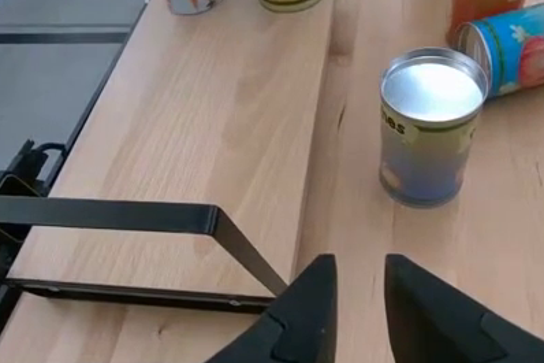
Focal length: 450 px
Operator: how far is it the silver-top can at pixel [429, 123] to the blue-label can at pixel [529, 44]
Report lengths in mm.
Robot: 149 mm
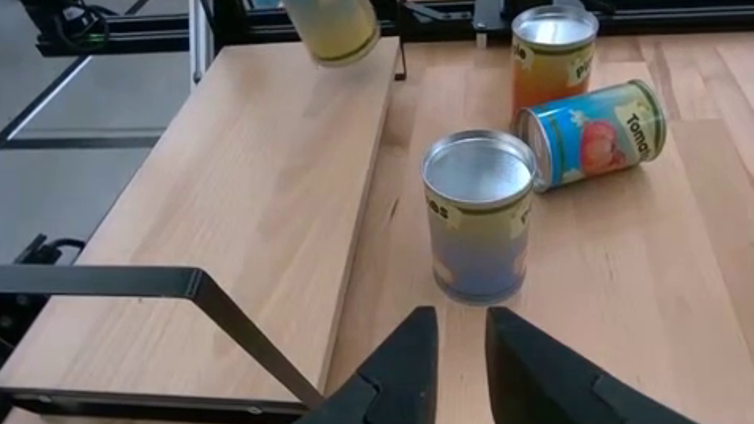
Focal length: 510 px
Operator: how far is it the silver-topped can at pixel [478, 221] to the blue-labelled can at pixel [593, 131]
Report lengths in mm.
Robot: 148 mm
